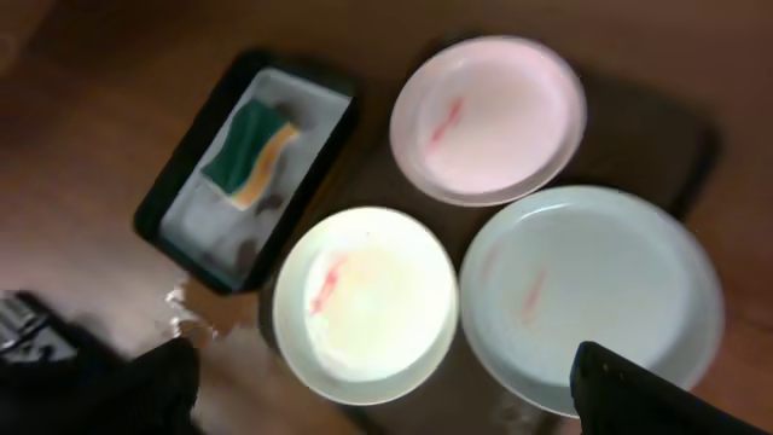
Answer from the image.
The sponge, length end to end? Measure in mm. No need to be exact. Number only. 116
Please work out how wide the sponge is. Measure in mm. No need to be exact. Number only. 67
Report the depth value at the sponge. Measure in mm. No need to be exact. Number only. 458
